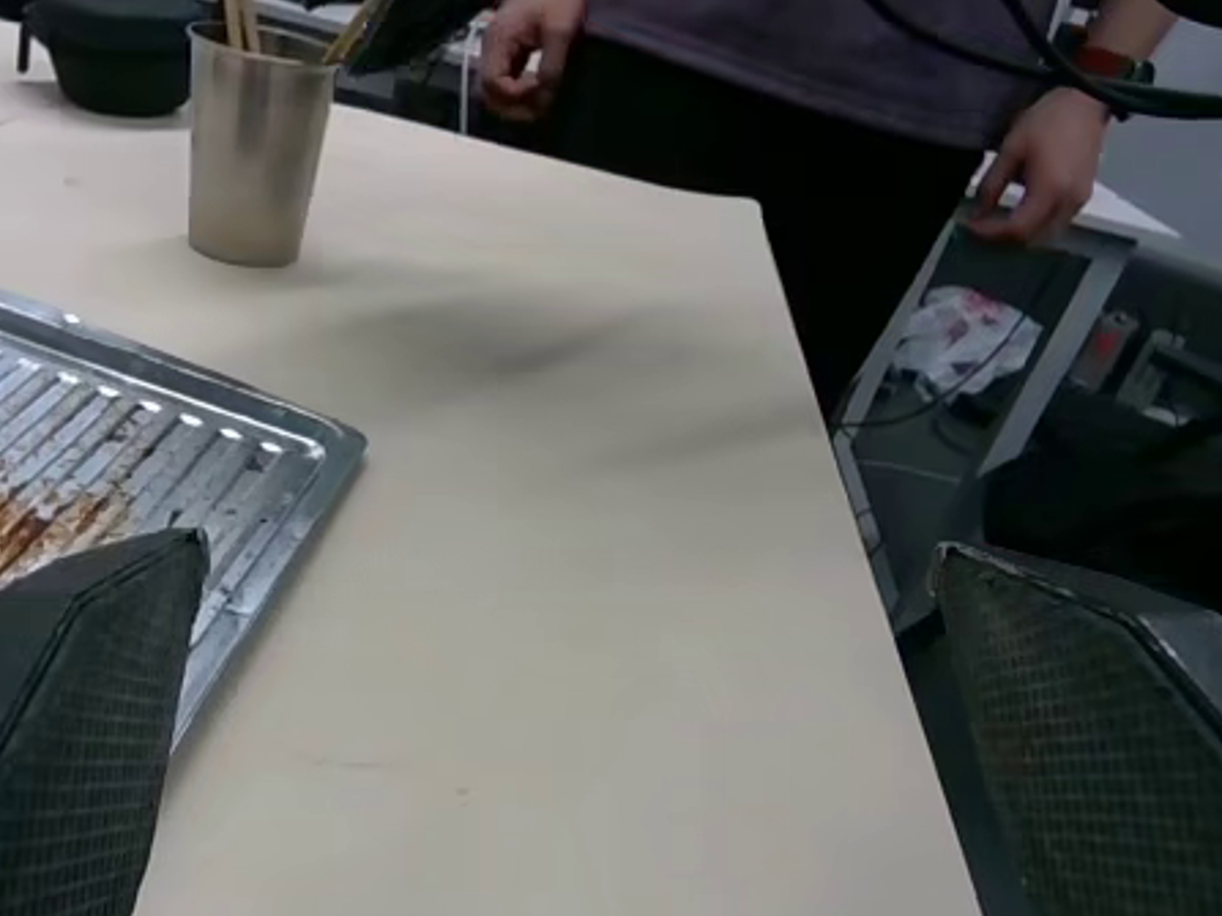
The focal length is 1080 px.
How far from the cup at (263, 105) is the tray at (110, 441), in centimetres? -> About 17.6 cm.
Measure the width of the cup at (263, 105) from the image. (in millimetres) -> About 53 mm.
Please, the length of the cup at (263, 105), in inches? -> About 3.8 in.
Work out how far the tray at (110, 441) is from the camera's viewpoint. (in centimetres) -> About 31.3 cm.
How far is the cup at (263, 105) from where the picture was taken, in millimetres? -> About 418 mm.
